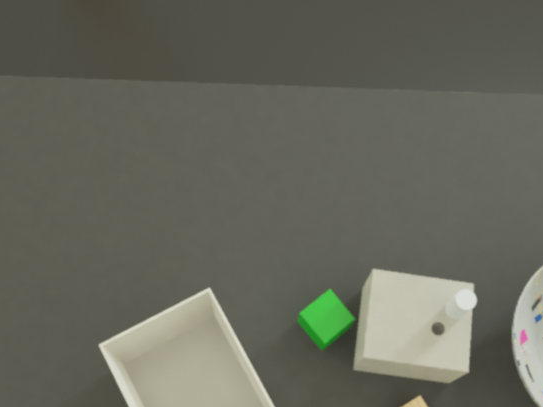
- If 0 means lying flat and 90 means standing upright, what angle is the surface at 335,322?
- Approx. 0°
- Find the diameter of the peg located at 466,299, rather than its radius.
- Approx. 16 millimeters
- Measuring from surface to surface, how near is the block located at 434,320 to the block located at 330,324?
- Approx. 7 millimeters
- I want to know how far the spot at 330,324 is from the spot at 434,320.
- Approx. 88 millimeters
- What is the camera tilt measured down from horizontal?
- Approx. 68°
